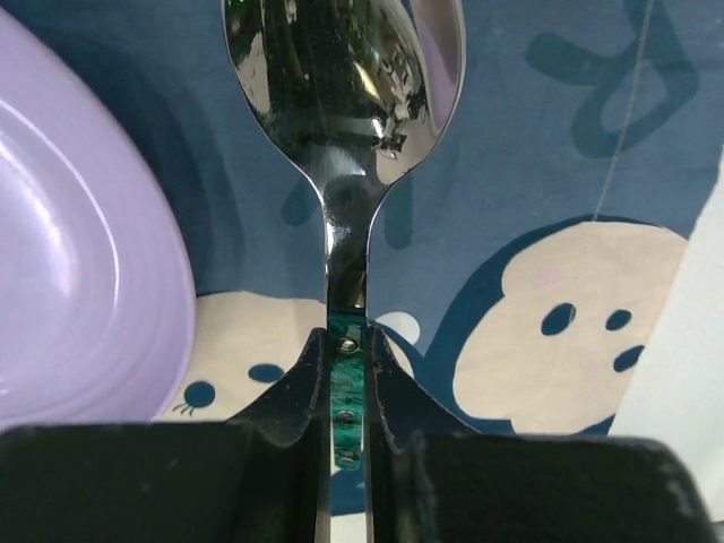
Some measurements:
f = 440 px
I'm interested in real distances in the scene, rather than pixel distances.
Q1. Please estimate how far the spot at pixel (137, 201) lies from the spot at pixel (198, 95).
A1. Approx. 37 mm

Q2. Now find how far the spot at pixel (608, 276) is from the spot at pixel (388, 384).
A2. Approx. 145 mm

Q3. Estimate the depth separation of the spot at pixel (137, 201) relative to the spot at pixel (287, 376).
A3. Approx. 32 mm

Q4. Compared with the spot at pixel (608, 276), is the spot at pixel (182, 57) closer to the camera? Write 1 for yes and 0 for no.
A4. 1

